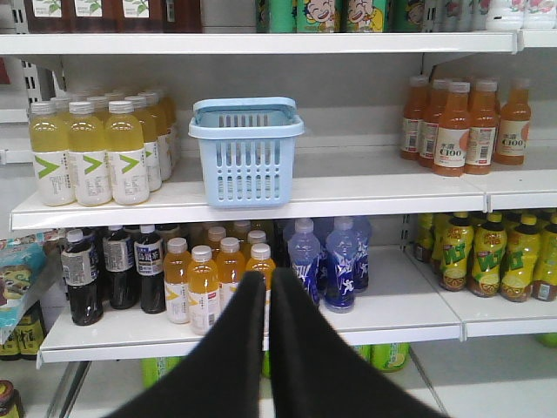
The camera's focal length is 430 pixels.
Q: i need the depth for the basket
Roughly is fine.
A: The camera is 70 cm from the basket.
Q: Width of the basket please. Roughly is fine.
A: Looks like 16 cm.
